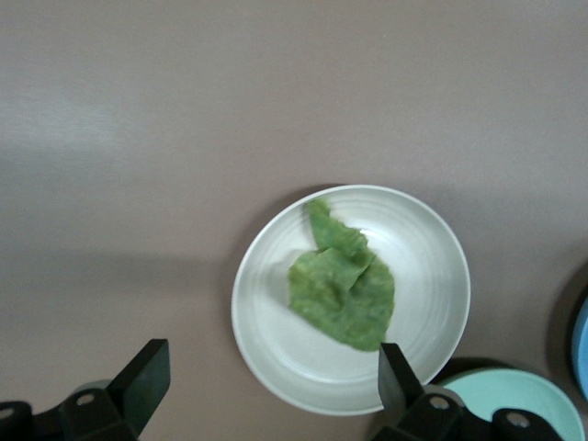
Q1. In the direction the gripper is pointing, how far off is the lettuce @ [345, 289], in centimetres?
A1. The remaining forward travel before the fingers are even with the lettuce @ [345, 289] is 12.1 centimetres.

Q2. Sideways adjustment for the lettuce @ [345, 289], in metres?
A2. Measured sideways from the fingers, the position of the lettuce @ [345, 289] is 0.049 metres right.

